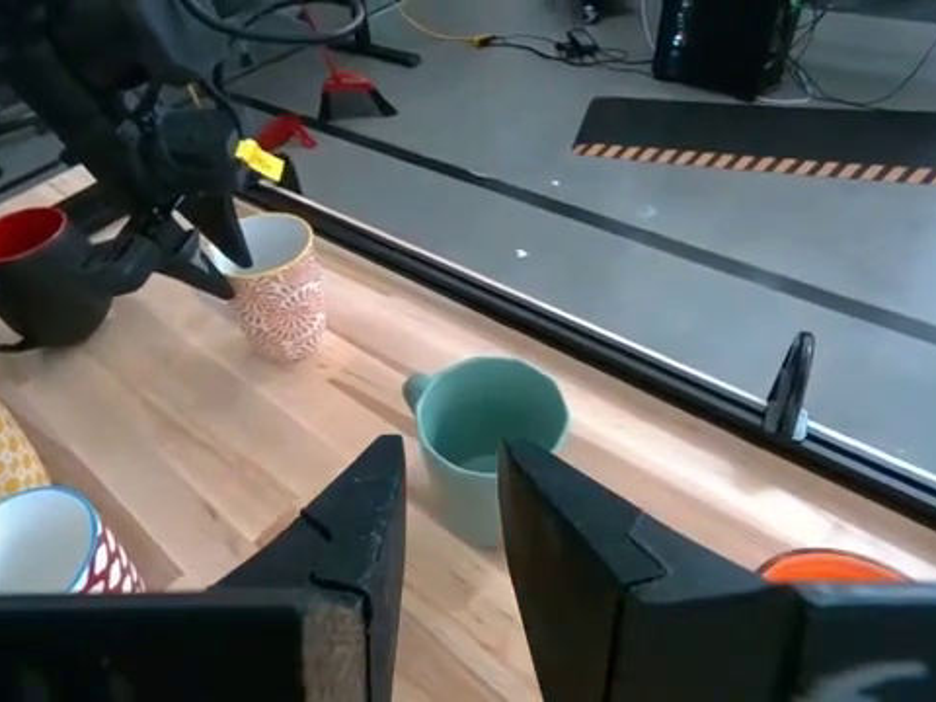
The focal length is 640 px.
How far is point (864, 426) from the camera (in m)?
1.400
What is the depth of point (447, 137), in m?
2.606
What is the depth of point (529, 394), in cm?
39.7
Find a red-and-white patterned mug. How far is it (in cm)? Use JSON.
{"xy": [38, 546], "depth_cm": 35.1}
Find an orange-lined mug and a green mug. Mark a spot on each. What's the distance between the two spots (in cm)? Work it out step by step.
Orange-lined mug: pixel (808, 564), depth: about 28.0 cm
Green mug: pixel (488, 402), depth: about 41.6 cm
Difference in the image plane: about 13.7 cm
Depth difference = 41.6 - 28.0 = 13.6 cm
Straight-line distance = sqrt(difference in the image plane^2 + depth difference^2) = sqrt(13.7^2 + 13.6^2) = 19.3 cm
